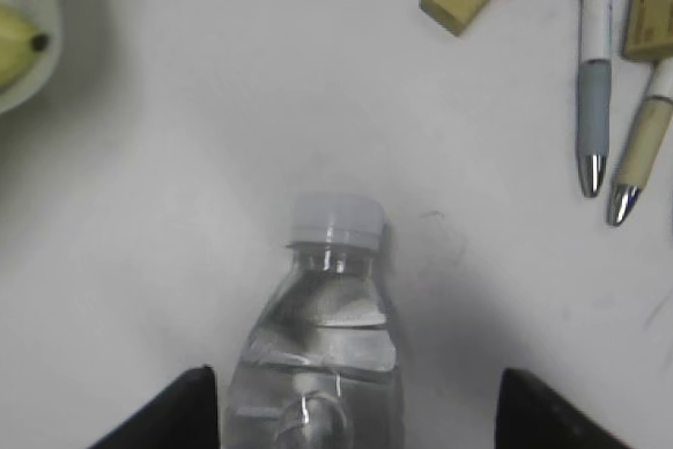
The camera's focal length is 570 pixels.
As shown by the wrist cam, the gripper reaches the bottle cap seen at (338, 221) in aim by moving up.
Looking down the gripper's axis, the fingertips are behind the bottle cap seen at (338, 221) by ten centimetres.
